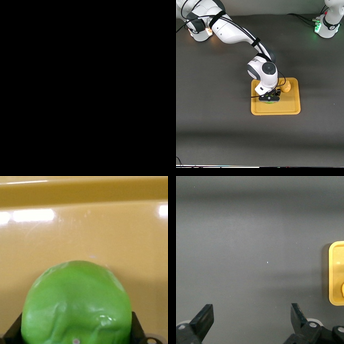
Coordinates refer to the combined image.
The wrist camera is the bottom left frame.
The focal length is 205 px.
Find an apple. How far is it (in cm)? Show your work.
Pixel: (76, 317)
Opposite edges: (21, 318), (131, 318)
Size in pixels = 131 − 21 = 110 px
Actual size ≈ 6.8 cm
Distance from the camera = focal length × actual size ÷ size in pixels = 205 × 6.8 ÷ 110 = 12.7 cm
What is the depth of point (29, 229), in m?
0.187
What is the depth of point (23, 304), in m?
0.186
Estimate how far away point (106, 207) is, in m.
0.186
